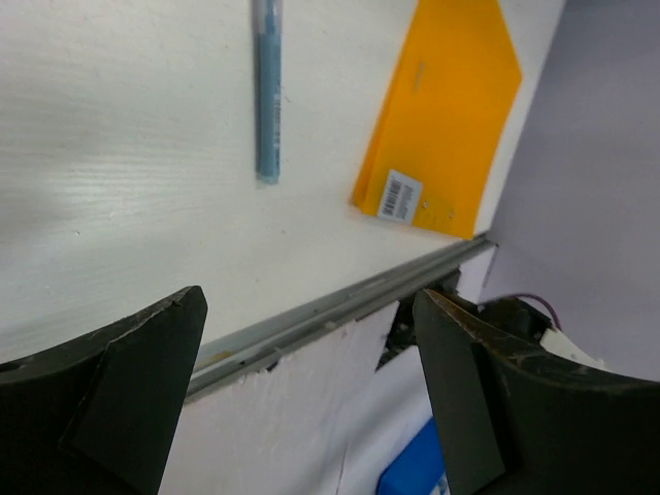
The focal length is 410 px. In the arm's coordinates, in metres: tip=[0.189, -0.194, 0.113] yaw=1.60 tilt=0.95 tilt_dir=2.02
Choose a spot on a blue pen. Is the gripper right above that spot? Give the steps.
Blue pen: pixel (269, 162)
Where the gripper would land: (158, 222)
Gap right in the image ≈ 0.068 m
Gap up in the image ≈ 0.014 m
Image right, in the arm's axes = (cos(yaw), sin(yaw)) = (cos(1.60), sin(1.60)) = (-0.029, 1.000)
Image up, in the arm's axes = (-sin(yaw), cos(yaw)) = (-1.000, -0.029)
Move = gap right × image right + gap up × image up = 0.068 × (-0.029, 1.000) + 0.014 × (-1.000, -0.029) = (-0.016, 0.068) m
New position = tip + move = (0.189, -0.194) + (-0.016, 0.068) = (0.173, -0.126) m
Length of the move = √((-0.016)² + 0.068²) = 0.070 m
Lined up (within 0.02 m)? 0.070 ≥ 0.02, so no
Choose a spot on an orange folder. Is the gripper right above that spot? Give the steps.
Orange folder: pixel (457, 77)
Where the gripper would land: (158, 222)
Gap right in the image ≈ 0.324 m
Gap up in the image ≈ 0.033 m
Image right, in the arm's axes = (cos(yaw), sin(yaw)) = (cos(1.60), sin(1.60)) = (-0.029, 1.000)
Image up, in the arm's axes = (-sin(yaw), cos(yaw)) = (-1.000, -0.029)
Move = gap right × image right + gap up × image up = 0.324 × (-0.029, 1.000) + 0.033 × (-1.000, -0.029) = (-0.042, 0.323) m
New position = tip + move = (0.189, -0.194) + (-0.042, 0.323) = (0.147, 0.129) m
Length of the move = √((-0.042)² + 0.323²) = 0.326 m
Lined up (within 0.02 m)? 0.326 ≥ 0.02, so no
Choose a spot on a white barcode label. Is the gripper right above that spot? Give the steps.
White barcode label: pixel (402, 193)
Where the gripper would land: (158, 222)
Gap right in the image ≈ 0.225 m
Gap up in the image ≈ -0.056 m (measured parallel to the ground, though from here the point appears above the landing spot)
Image right, in the arm's axes = (cos(yaw), sin(yaw)) = (cos(1.60), sin(1.60)) = (-0.029, 1.000)
Image up, in the arm's axes = (-sin(yaw), cos(yaw)) = (-1.000, -0.029)
Move = gap right × image right + gap up × image up = 0.225 × (-0.029, 1.000) + (-0.056) × (-1.000, -0.029) = (0.049, 0.227) m
New position = tip + move = (0.189, -0.194) + (0.049, 0.227) = (0.238, 0.033) m
Length of the move = √(0.049² + 0.227²) = 0.232 m
Lined up (within 0.02 m)? 0.232 ≥ 0.02, so no
